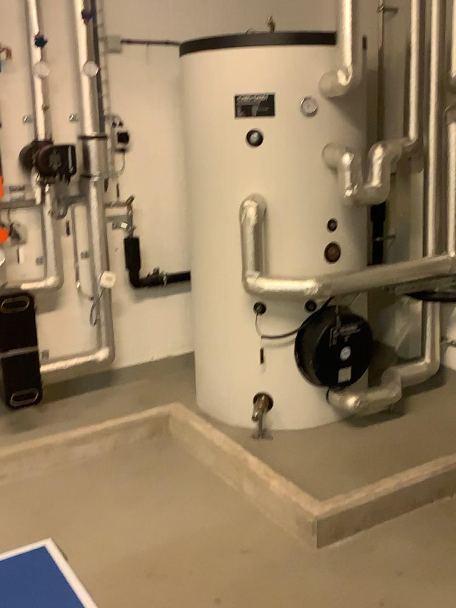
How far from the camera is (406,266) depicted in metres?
3.66

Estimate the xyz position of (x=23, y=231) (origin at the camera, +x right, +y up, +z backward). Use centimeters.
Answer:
(-112, 40, -406)

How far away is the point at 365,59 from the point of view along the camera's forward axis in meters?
4.34

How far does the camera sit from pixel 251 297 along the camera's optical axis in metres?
3.65

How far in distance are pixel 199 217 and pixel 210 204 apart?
0.44ft

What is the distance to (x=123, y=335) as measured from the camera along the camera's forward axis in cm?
451

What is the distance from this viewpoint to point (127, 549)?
9.35 ft

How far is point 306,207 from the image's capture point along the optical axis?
354 centimetres

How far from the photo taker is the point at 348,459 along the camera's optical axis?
343 centimetres

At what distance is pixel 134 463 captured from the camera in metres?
3.51

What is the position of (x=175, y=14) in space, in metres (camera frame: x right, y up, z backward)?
(-0.31, 1.70, -4.21)

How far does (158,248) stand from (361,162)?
151 cm

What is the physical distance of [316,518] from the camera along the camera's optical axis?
2822mm

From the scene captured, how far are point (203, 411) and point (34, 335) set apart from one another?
97 centimetres

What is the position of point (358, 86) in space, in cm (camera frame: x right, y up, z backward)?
(80, 133, -439)

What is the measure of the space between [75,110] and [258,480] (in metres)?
2.23

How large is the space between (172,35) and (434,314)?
2.22 meters

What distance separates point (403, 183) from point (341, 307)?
0.85 metres
